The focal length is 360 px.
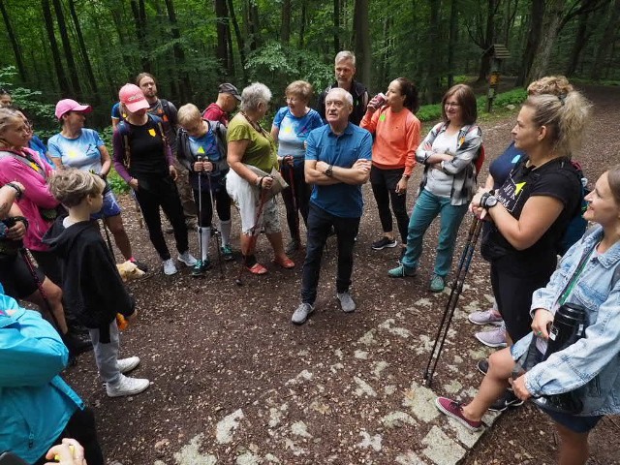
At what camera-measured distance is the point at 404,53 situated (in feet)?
58.4

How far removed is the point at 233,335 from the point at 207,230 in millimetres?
1616

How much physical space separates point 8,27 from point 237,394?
24182 mm

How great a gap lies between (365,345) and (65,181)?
2.77m

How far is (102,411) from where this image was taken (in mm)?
2814

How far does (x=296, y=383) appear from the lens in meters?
2.98

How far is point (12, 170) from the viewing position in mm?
2889

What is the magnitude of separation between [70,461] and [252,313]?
262cm

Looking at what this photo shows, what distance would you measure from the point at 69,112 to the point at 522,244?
177 inches

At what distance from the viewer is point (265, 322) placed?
376 cm

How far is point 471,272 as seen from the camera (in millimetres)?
4492

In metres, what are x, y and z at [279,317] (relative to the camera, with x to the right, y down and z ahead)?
(-0.33, 0.91, 3.82)

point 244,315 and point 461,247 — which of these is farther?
point 461,247

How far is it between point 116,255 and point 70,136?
208cm

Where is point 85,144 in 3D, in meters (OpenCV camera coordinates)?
(-2.64, -1.03, 4.18)

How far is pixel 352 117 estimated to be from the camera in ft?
16.1

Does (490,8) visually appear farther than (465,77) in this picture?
No

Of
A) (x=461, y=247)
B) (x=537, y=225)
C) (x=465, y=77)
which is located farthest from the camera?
(x=465, y=77)

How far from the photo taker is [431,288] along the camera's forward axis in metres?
4.10

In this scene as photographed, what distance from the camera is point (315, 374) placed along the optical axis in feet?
10.0

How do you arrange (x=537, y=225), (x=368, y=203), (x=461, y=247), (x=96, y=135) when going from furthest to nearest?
(x=368, y=203)
(x=461, y=247)
(x=96, y=135)
(x=537, y=225)

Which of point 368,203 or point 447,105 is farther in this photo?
point 368,203

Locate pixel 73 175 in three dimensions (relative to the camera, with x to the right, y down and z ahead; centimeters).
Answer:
(-161, -39, 242)
